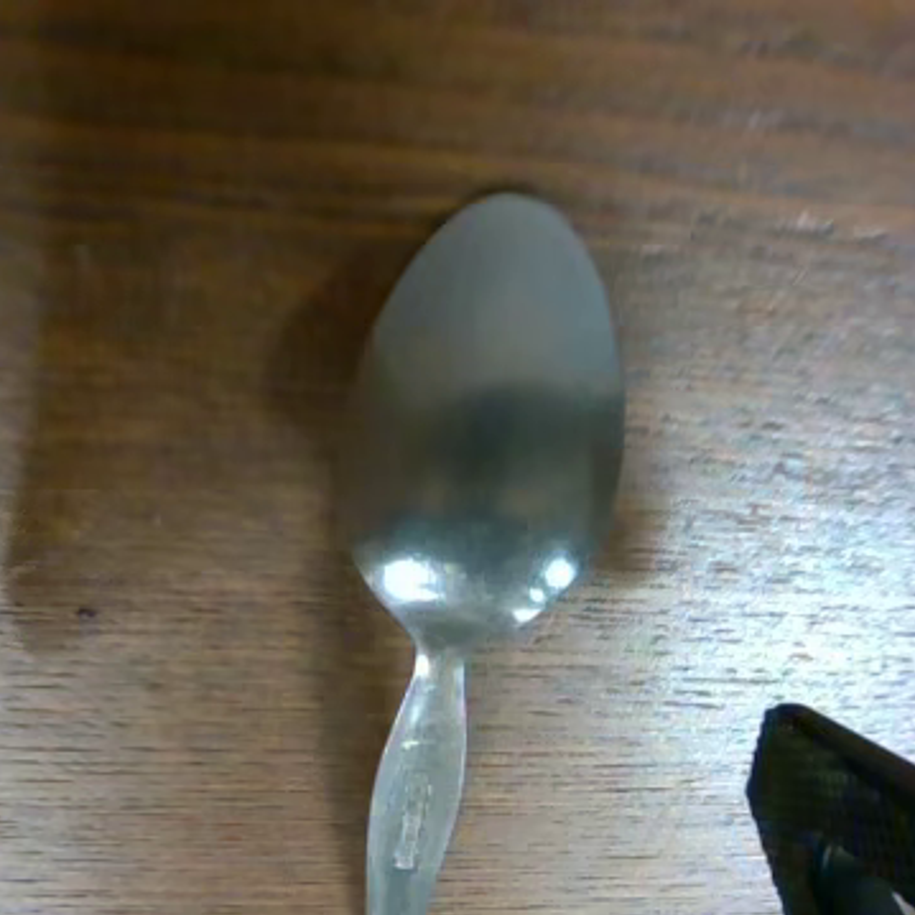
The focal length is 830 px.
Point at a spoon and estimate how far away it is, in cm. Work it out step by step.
Pixel: (485, 437)
Edge pixels: (349, 541), (576, 574)
Span in the image = sqrt((576 - 349)**2 + (574 - 541)**2) = 229 px
Real span ~ 2.4 cm
Depth = focal length * real span / span in the image = 830 * 2.4 / 229 = 8.7 cm
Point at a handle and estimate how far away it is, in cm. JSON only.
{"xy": [419, 776], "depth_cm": 10.6}
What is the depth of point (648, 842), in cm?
13.1
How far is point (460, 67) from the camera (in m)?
0.078
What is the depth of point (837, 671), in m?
0.116
